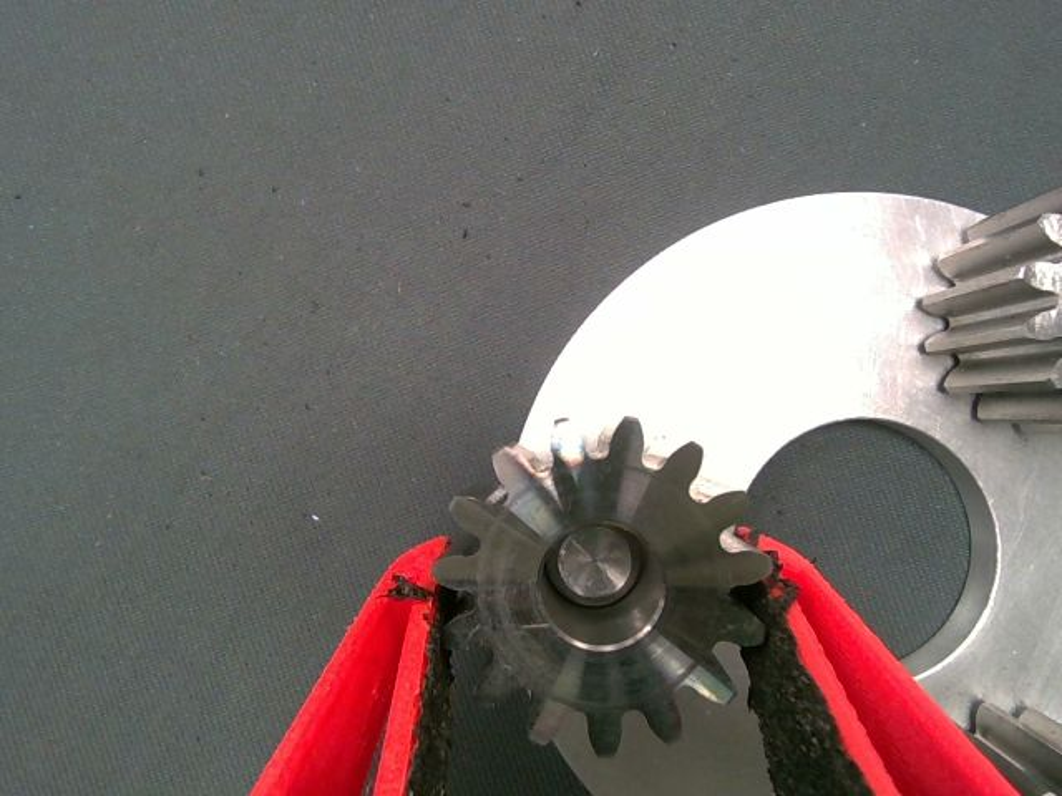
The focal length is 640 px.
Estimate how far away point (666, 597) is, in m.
0.078
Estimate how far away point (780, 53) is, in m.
0.128
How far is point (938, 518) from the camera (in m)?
0.125
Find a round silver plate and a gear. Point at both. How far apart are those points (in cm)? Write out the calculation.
Round silver plate: at (772, 327), depth ≈ 11.9 cm
Gear: at (599, 572), depth ≈ 8.1 cm
Difference in the image plane ≈ 5.0 cm
Depth difference = 11.9 − 8.1 = 3.8 cm
Distance = √(difference in the image plane² + depth difference²) = √(5.0² + 3.8²) = 6.3 cm
